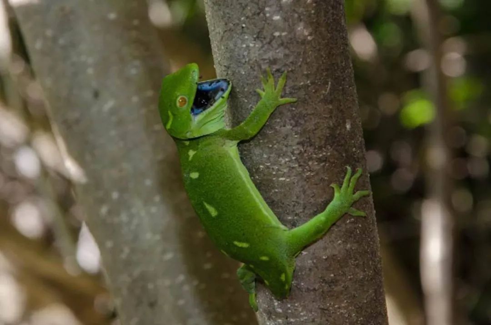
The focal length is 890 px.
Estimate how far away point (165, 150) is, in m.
0.391
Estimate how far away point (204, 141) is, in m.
0.335
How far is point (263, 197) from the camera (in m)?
0.298
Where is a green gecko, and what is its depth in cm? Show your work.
Position in the image: (235, 183)
Opposite edges: (178, 71), (290, 287)
Size in pixels = √((290 − 178)² + (287 − 71)²) = 243 px
True size ≈ 8.8 cm
Depth = focal length × true size / size in pixels = 890 × 8.8 / 243 = 32.2 cm
